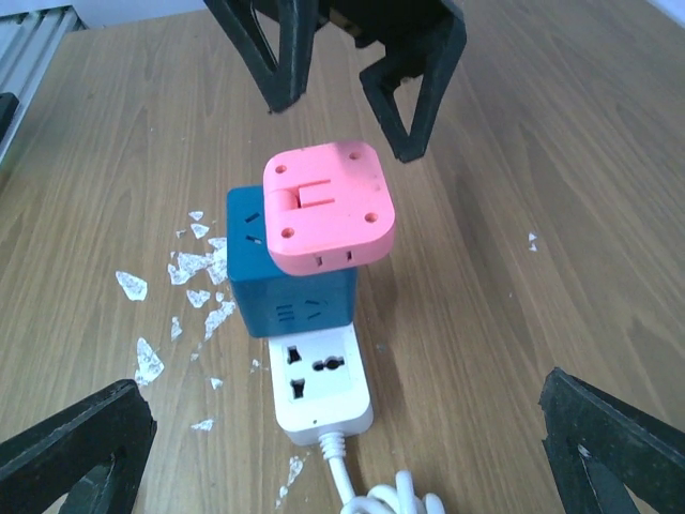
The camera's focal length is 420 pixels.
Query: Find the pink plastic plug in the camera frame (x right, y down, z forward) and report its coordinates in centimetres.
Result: (-0.7, -2.0, 18.2)
